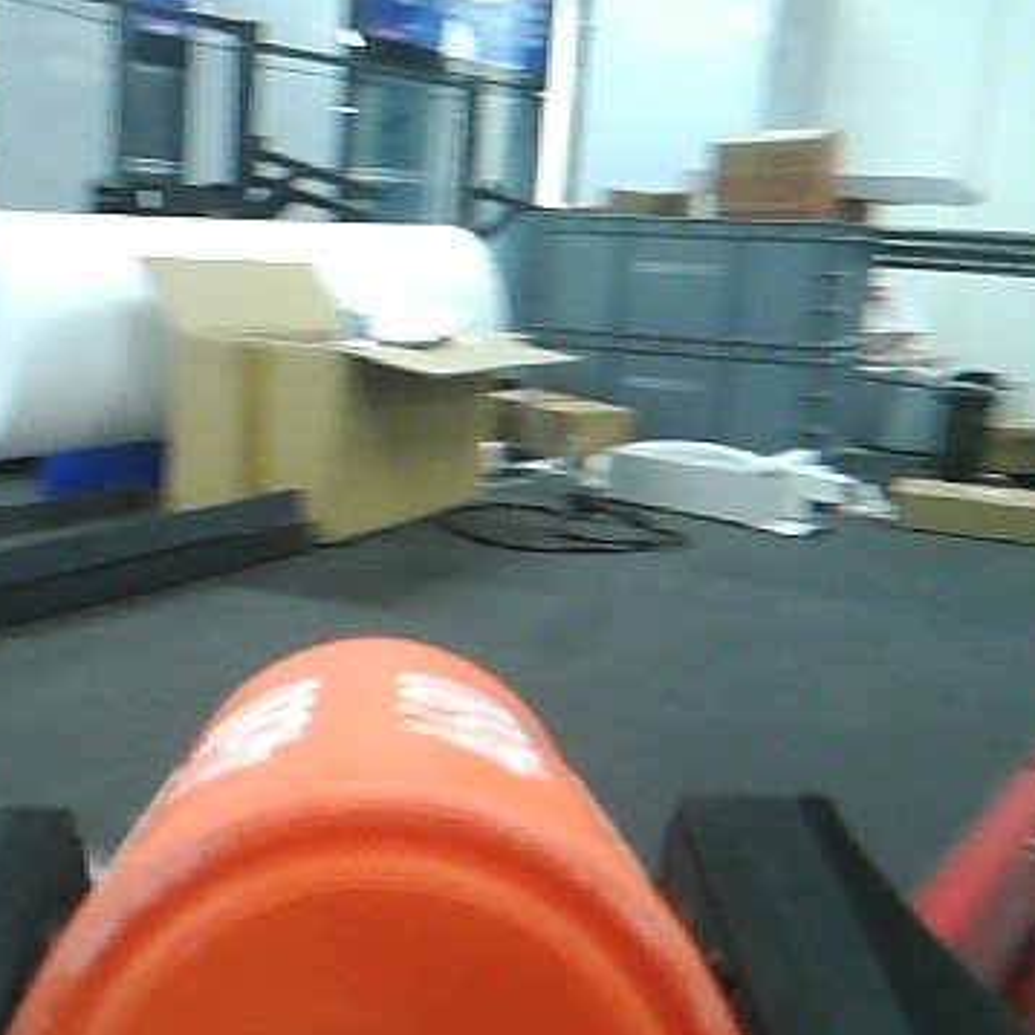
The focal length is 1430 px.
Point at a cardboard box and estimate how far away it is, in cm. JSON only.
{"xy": [371, 426], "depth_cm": 186.1}
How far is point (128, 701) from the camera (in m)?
1.235
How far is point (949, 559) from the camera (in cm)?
197.9
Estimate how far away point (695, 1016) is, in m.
0.087
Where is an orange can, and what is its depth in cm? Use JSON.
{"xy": [371, 995], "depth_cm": 8.9}
